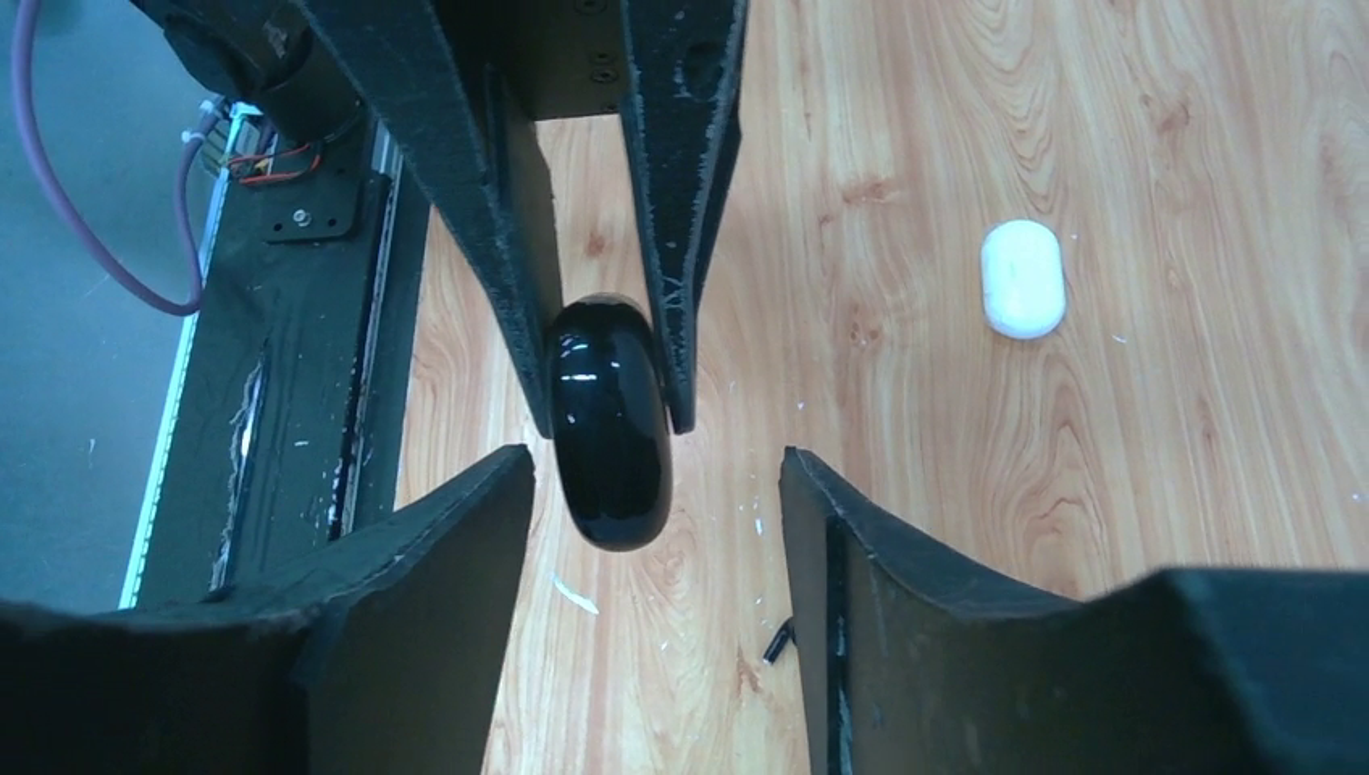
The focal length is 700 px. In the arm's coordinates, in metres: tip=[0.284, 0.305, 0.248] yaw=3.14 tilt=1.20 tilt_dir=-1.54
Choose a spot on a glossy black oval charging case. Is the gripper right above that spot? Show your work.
Glossy black oval charging case: pixel (611, 435)
Where the gripper would land: (649, 467)
Offset right in the image ≈ -0.004 m
Offset up in the image ≈ 0.002 m
Image right, in the arm's axes = (cos(yaw), sin(yaw)) = (cos(3.14), sin(3.14)) = (-1.000, 0.002)
Image up, in the arm's axes = (-sin(yaw), cos(yaw)) = (-0.002, -1.000)
Move = offset right * image right + offset up * image up = -0.004 * (-1.000, 0.002) + 0.002 * (-0.002, -1.000) = (0.004, -0.002) m
New position = tip + move = (0.284, 0.305) + (0.004, -0.002) = (0.288, 0.303) m
Length of the move = sqrt(0.004^2 + (-0.002)^2) = 0.004 m
Lined up (within 0.02 m)? 0.004 < 0.02, so yes
